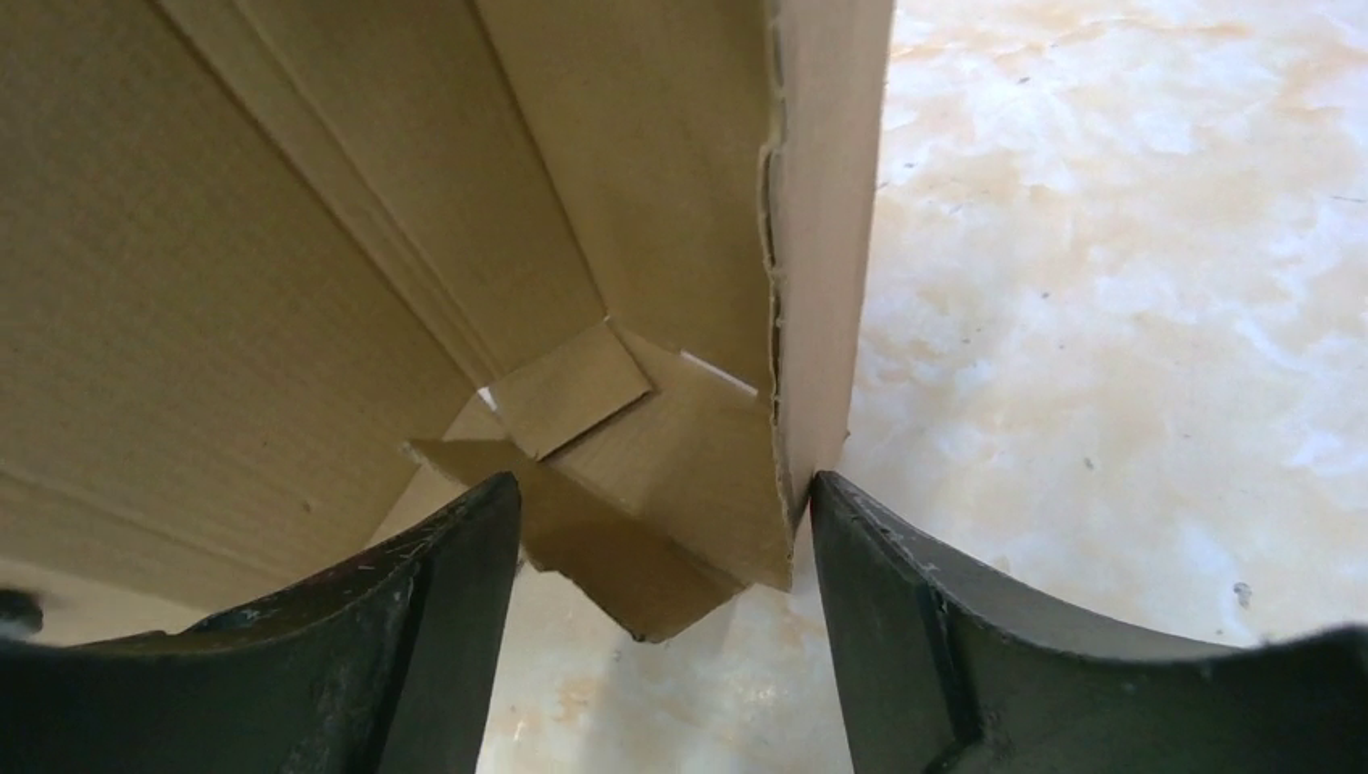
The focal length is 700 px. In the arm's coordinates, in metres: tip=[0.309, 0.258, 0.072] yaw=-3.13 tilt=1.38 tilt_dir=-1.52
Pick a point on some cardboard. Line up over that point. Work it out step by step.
Cardboard: at (383, 216)
Spot straight below the gripper: (711, 560)
Error right in the image ≈ -0.059 m
Error up in the image ≈ 0.059 m
Image right, in the arm's axes = (cos(yaw), sin(yaw)) = (cos(-3.13), sin(-3.13)) = (-1.000, -0.012)
Image up, in the arm's axes = (-sin(yaw), cos(yaw)) = (0.012, -1.000)
Move = error right * image right + error up * image up = -0.059 * (-1.000, -0.012) + 0.059 * (0.012, -1.000) = (0.060, -0.058) m
Goal = tip + move = (0.309, 0.258) + (0.060, -0.058) = (0.369, 0.200) m
Length of the move = sqrt(0.060^2 + (-0.058)^2) = 0.083 m
Lined up already (within 0.02 m)? 0.083 >= 0.02, so no
